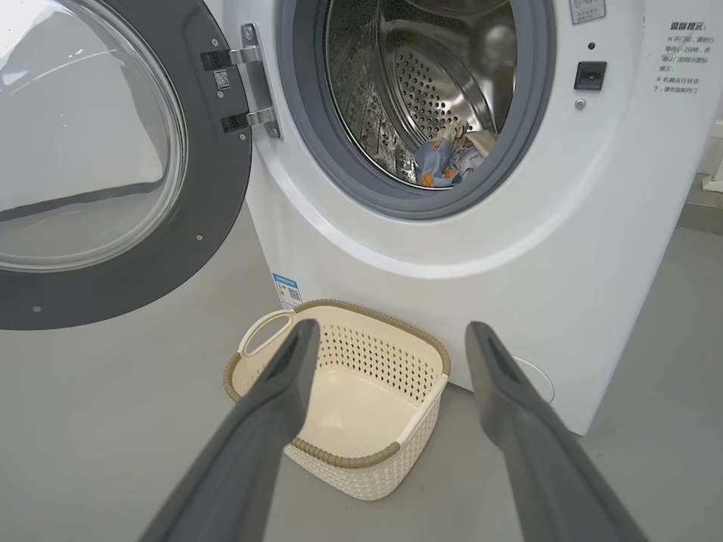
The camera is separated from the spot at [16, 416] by 0.670 m.
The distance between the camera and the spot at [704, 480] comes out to 0.424 m.
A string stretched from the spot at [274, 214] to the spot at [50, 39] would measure 0.329 m.
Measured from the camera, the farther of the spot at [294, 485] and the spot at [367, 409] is the spot at [367, 409].
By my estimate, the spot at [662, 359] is 0.586 m from the camera.
